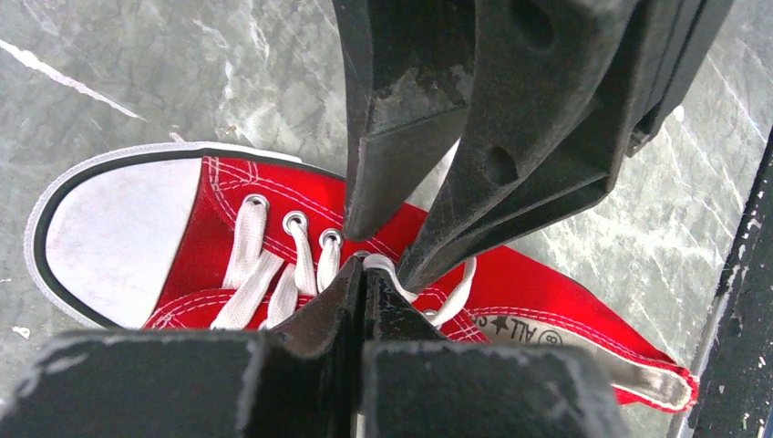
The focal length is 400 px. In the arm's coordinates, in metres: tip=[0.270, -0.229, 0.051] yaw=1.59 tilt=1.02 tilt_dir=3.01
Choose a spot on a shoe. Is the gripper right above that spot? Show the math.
Shoe: at (183, 237)
Spot straight below the gripper: (352, 267)
Error right in the image ≈ -0.066 m
Error up in the image ≈ 0.010 m
Image right, in the arm's axes = (cos(yaw), sin(yaw)) = (cos(1.59), sin(1.59)) = (-0.019, 1.000)
Image up, in the arm's axes = (-sin(yaw), cos(yaw)) = (-1.000, -0.019)
Move = error right · image right + error up · image up = -0.066 · (-0.019, 1.000) + 0.010 · (-1.000, -0.019) = (-0.009, -0.066) m
New position = tip + move = (0.270, -0.229) + (-0.009, -0.066) = (0.261, -0.295) m
Length of the move = √((-0.009)² + (-0.066)²) = 0.067 m
Lined up (within 0.02 m)? 0.067 ≥ 0.02, so no
